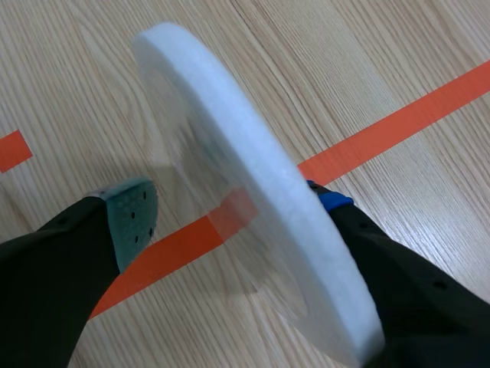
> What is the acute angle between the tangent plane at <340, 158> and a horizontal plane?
0 deg
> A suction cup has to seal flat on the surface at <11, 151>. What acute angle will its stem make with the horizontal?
89 deg
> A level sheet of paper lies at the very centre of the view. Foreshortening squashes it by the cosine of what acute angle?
12 deg
